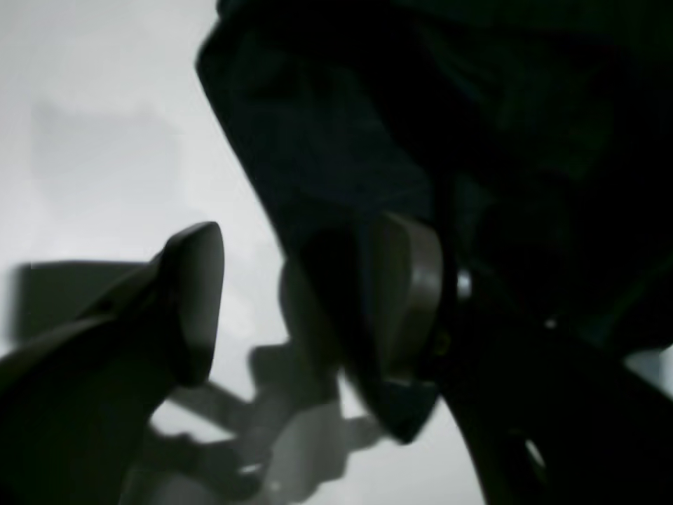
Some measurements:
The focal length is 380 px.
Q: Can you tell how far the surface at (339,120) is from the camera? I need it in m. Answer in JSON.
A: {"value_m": 0.170}
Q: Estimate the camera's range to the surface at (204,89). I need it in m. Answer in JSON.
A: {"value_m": 0.140}
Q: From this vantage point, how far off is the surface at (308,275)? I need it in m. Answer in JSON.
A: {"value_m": 0.157}
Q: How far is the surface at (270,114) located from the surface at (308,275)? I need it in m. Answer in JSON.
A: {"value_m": 0.068}
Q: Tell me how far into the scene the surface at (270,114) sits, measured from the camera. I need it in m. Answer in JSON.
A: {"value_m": 0.154}
